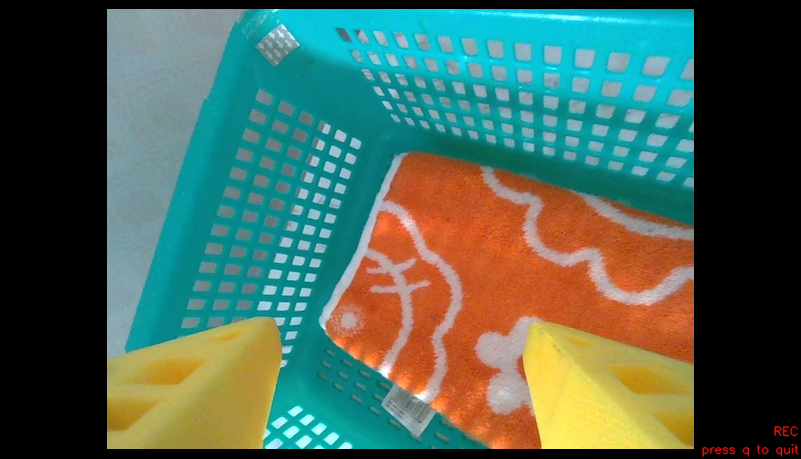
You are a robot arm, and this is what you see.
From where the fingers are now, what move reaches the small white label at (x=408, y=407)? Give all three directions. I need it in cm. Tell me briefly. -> It's 0.3 cm to the right, 11.9 cm down and 6.0 cm forward.
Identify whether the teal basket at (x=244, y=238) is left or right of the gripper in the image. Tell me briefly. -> From what I can see, left.
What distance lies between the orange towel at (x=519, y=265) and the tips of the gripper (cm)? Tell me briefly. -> That's about 10.8 cm.
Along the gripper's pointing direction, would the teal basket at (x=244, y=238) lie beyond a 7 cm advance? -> Yes
